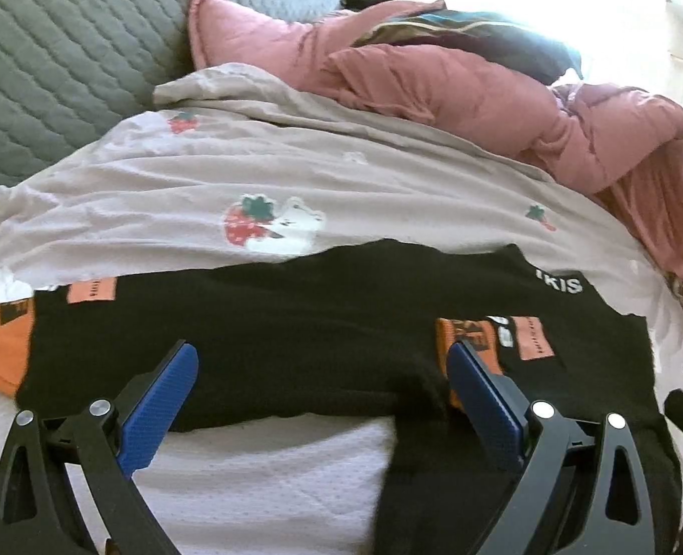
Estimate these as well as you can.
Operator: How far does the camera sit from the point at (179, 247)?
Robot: approximately 22.8 cm
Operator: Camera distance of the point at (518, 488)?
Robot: approximately 4.4 cm
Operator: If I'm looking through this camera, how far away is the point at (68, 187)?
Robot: approximately 22.5 cm
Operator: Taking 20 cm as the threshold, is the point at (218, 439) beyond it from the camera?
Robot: no
